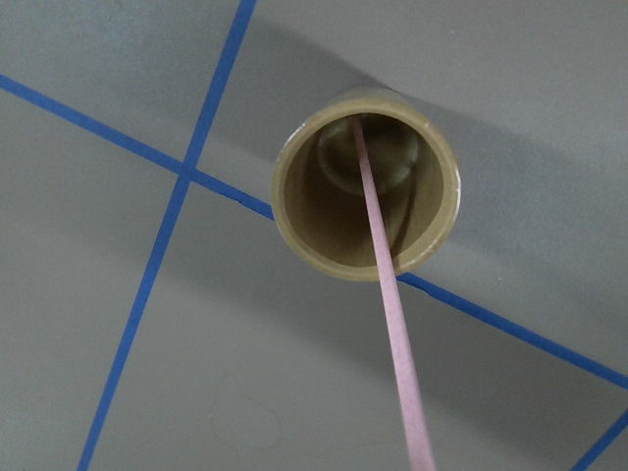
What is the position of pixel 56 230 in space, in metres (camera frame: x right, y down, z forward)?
(-0.209, -0.003, 0.366)

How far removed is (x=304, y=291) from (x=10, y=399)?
0.318 metres

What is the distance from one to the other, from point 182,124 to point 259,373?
21.4 cm

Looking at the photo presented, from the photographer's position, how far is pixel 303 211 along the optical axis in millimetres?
237

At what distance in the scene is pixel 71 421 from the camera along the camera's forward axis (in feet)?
1.430

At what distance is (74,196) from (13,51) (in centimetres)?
11.0

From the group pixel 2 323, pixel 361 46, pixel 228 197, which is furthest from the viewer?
pixel 2 323

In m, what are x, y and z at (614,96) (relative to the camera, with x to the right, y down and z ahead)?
(0.189, -0.087, 0.285)

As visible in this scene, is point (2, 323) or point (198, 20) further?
point (2, 323)

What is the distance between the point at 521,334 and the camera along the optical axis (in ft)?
1.136

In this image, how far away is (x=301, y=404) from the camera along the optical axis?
15.58 inches

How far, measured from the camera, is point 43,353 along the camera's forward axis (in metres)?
0.411

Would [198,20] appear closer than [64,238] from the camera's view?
Yes

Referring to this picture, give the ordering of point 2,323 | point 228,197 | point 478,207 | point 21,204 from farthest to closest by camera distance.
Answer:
point 2,323, point 21,204, point 228,197, point 478,207

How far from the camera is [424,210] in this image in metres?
0.227

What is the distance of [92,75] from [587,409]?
454mm

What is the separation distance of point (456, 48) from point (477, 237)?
129 mm

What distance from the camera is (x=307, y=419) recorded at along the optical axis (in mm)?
400

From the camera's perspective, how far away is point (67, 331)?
40.0 centimetres

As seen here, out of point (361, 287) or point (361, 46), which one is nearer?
point (361, 46)

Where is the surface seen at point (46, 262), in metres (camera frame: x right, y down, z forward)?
(-0.224, 0.024, 0.378)

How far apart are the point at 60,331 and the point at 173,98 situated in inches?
9.24

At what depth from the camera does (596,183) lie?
30.3 cm
